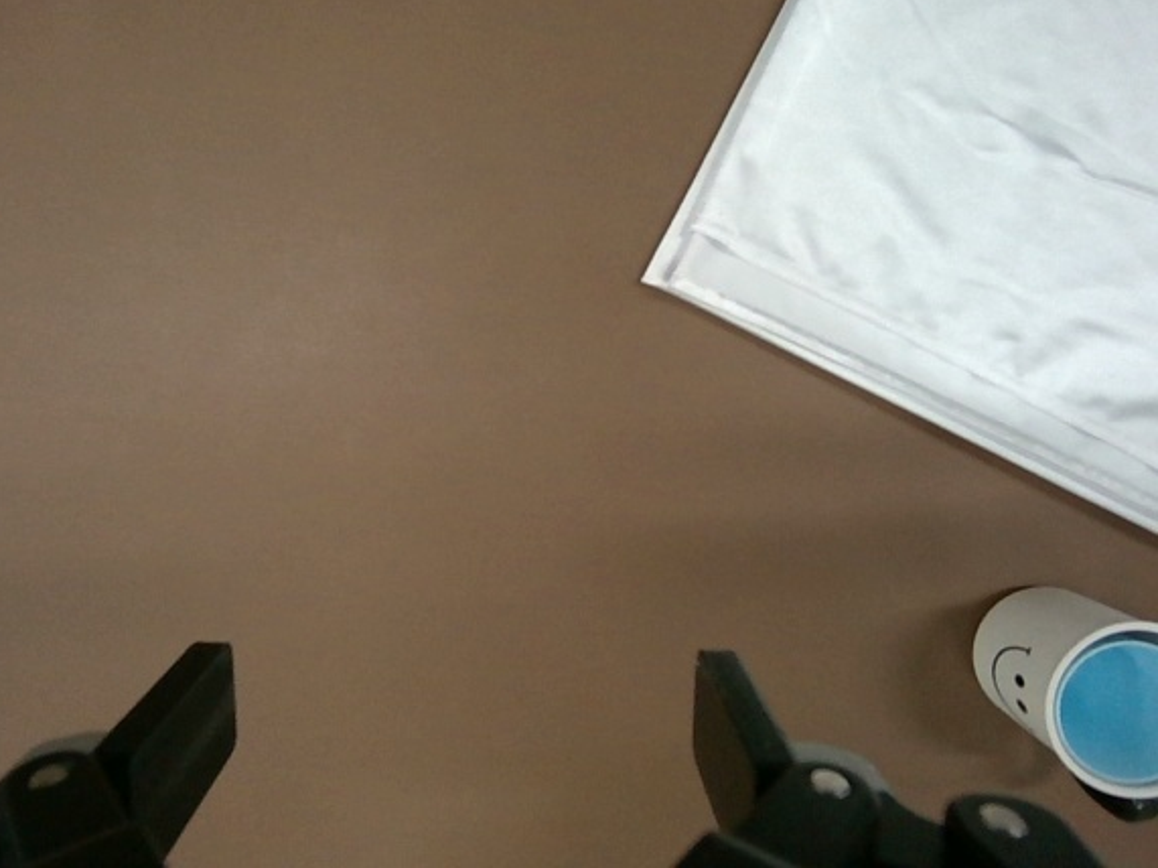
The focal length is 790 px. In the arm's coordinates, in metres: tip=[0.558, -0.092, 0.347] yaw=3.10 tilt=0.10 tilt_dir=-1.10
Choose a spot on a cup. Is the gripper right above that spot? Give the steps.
Cup: pixel (1065, 664)
Spot straight below the gripper: (527, 484)
Error right in the picture ≈ 0.293 m
Error up in the picture ≈ -0.092 m
Picture right, in the arm's axes = (cos(yaw), sin(yaw)) = (cos(3.10), sin(3.10)) = (-0.999, 0.042)
Picture up, in the arm's axes = (-sin(yaw), cos(yaw)) = (-0.042, -0.999)
Move = error right * picture right + error up * picture up = 0.293 * (-0.999, 0.042) + (-0.092) * (-0.042, -0.999) = (-0.289, 0.104) m
Target = tip + move = (0.558, -0.092) + (-0.289, 0.104) = (0.269, 0.012) m
Distance to move = sqrt((-0.289)^2 + 0.104^2) = 0.307 m
Lined up (within 0.02 m)? 0.307 >= 0.02, so no
